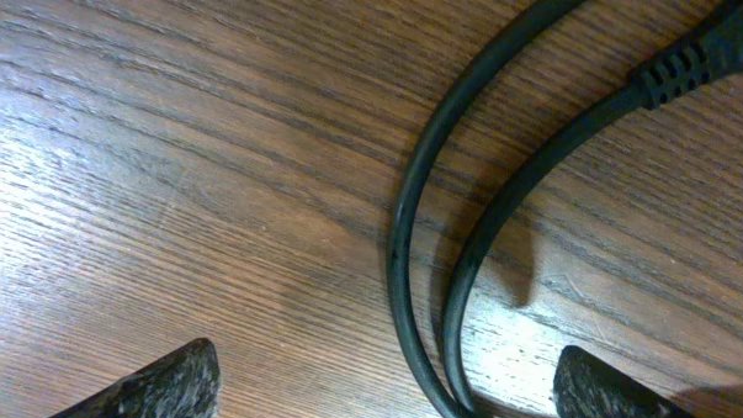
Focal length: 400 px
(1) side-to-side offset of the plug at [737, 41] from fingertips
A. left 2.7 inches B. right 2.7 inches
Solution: B. right 2.7 inches
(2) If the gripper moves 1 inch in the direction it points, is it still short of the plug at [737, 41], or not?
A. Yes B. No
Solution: B. No
